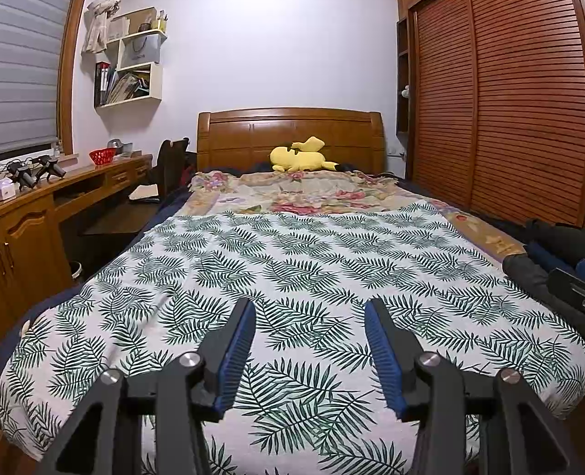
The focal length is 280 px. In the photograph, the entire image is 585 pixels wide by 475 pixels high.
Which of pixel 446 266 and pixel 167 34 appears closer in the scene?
pixel 446 266

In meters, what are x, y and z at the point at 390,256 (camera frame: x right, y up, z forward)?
(0.290, -0.056, 0.798)

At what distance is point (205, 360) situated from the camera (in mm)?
82

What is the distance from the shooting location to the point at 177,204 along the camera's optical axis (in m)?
1.405

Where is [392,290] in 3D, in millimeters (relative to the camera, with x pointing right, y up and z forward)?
(231, -124, 620)

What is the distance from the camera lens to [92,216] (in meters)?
1.374

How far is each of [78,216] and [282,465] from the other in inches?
62.28

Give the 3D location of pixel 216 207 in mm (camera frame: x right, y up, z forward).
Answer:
(-373, 147, 1348)

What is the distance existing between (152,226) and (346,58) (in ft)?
6.363

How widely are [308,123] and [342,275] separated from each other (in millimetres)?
1656

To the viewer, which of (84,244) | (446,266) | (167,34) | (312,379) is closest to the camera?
(312,379)

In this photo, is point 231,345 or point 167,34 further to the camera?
point 167,34

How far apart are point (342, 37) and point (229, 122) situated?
118.5cm

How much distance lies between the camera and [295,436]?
0.282 meters

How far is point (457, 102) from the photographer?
1.222 m

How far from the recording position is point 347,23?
1.824 m

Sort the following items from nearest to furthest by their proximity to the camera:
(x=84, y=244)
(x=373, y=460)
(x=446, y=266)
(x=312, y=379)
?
1. (x=373, y=460)
2. (x=312, y=379)
3. (x=446, y=266)
4. (x=84, y=244)

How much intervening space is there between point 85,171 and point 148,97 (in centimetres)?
83.8

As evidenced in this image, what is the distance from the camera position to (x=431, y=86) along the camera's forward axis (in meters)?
1.478

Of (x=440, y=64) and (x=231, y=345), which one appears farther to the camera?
(x=440, y=64)

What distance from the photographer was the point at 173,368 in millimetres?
76

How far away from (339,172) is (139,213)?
1318 millimetres

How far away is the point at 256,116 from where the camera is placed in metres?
2.022
